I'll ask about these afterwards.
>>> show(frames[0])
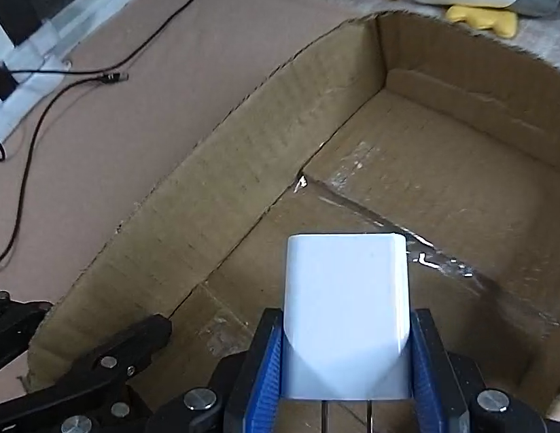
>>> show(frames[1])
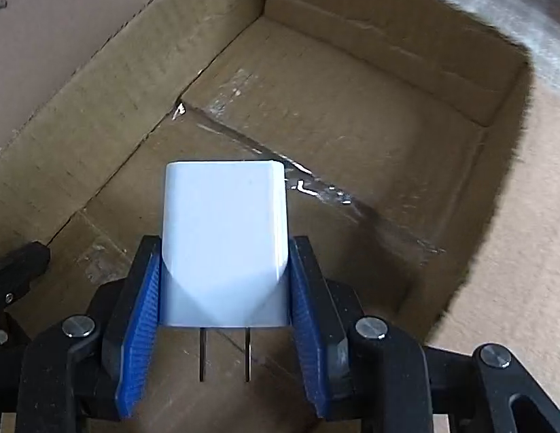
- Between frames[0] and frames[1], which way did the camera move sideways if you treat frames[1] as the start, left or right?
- Left
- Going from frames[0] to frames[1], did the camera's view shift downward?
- Yes
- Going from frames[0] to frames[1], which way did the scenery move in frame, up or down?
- Up
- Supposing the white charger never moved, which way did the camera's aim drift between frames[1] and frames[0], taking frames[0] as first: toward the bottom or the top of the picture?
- The bottom
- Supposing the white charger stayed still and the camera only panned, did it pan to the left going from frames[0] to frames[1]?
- No
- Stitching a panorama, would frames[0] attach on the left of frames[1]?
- Yes
